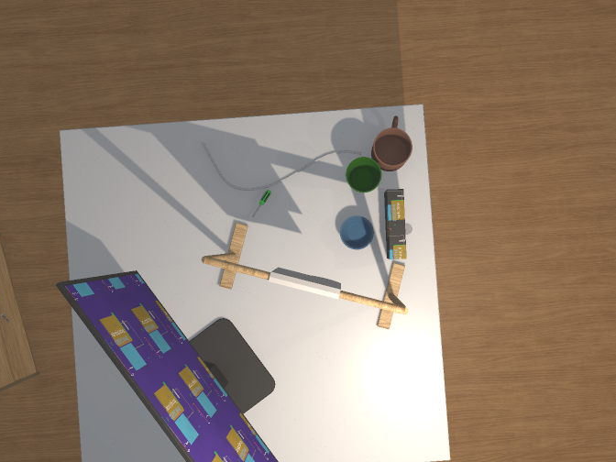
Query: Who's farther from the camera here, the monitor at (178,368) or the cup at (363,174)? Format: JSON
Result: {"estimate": "cup"}
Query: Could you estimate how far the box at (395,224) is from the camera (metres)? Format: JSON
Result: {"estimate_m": 1.39}
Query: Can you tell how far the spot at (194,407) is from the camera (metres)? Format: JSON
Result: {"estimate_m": 1.17}
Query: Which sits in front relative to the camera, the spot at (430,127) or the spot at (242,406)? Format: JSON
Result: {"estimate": "spot at (242,406)"}
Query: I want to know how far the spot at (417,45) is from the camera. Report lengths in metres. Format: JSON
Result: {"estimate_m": 2.17}
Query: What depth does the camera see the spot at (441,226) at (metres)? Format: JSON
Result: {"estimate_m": 2.15}
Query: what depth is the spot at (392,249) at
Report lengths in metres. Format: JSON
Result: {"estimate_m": 1.39}
